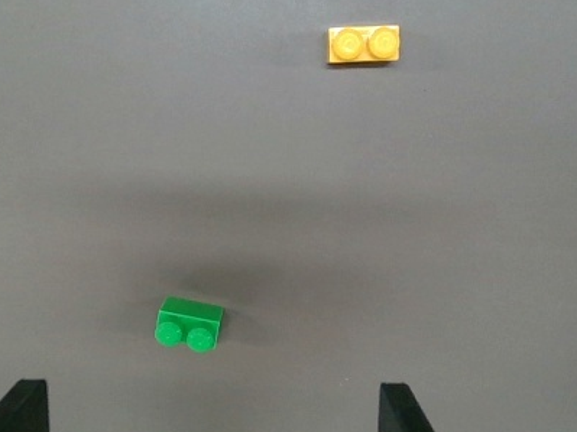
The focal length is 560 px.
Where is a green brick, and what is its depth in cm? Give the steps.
Position in the image: (188, 325)
Endpoints: (156, 318), (220, 331)
Apparent size = sqrt((220 - 156)**2 + (331 - 318)**2) = 65 px
True size ~ 6.5 cm
Depth = focal length * true size / apparent size = 560 * 6.5 / 65 = 56.0 cm
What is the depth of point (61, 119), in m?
0.56
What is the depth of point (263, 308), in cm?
59.4
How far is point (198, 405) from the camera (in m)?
0.62
